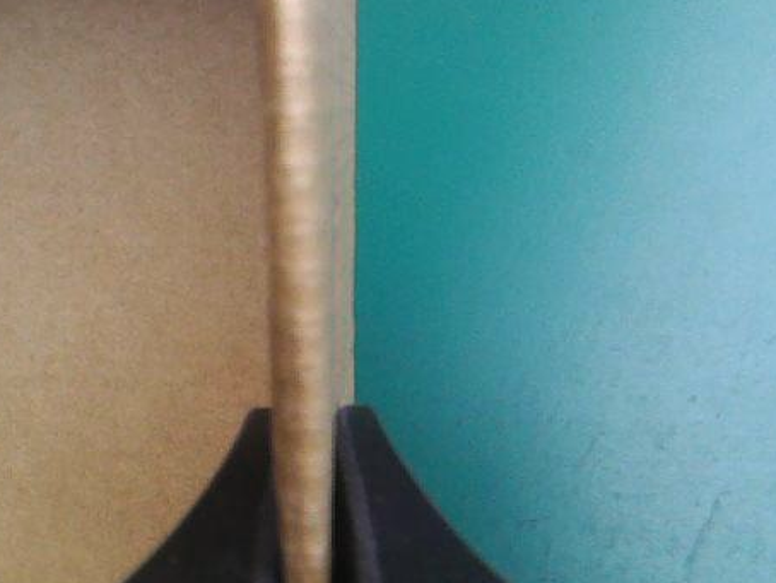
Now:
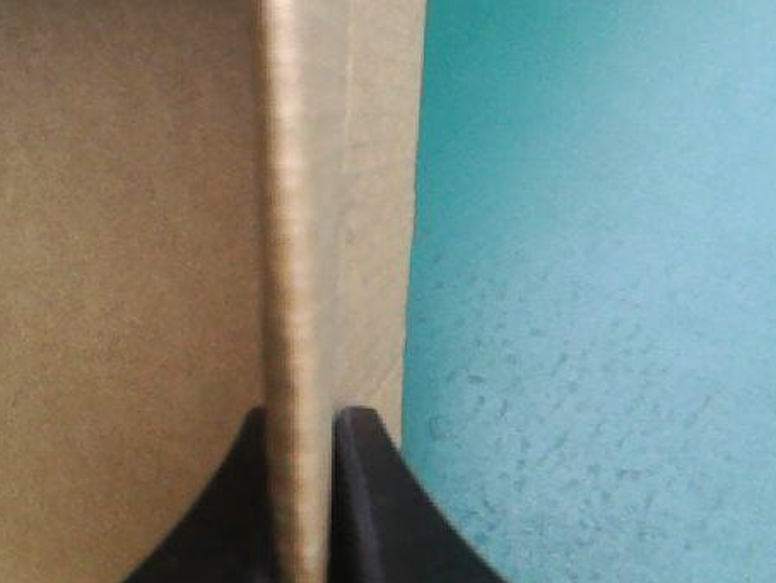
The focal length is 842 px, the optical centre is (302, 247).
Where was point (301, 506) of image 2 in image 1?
moved
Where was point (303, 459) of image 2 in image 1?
moved
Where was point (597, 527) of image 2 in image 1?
hidden
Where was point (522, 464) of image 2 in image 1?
hidden
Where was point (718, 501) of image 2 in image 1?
[608, 540]
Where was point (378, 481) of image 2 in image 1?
on the gripper
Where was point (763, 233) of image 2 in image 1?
[625, 278]
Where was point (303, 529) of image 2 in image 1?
moved
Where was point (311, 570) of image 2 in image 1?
moved
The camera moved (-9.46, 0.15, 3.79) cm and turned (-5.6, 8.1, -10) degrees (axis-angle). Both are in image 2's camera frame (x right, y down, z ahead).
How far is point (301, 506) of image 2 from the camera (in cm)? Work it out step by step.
Same point in image 1: it moved, so can't triangulate
Depth ≈ 8.9 cm
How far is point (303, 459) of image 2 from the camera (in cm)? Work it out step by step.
Same point in image 1: it moved, so can't triangulate
Depth ≈ 8.9 cm
